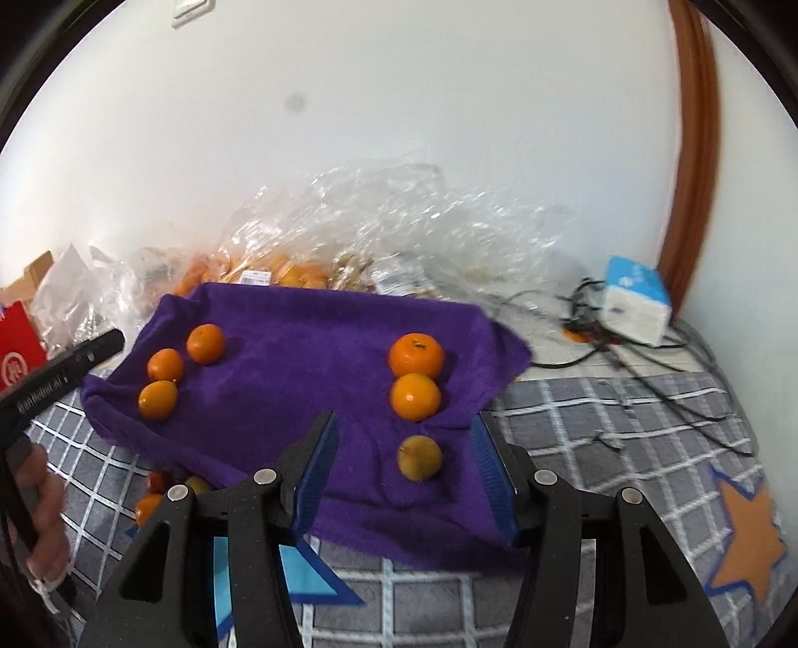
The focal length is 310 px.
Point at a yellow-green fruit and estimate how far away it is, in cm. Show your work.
Pixel: (419, 457)
Opposite edges: (397, 458), (442, 458)
Size in the image = 442 - 397 = 45 px
Physical size ≈ 2.6 cm
Distance from the camera = focal length * physical size / size in the image = 310 * 2.6 / 45 = 17.9 cm
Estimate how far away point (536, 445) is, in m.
0.198
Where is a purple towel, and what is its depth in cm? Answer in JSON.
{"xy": [303, 354], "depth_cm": 27.3}
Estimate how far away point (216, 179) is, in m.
0.361
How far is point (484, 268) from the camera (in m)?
0.354
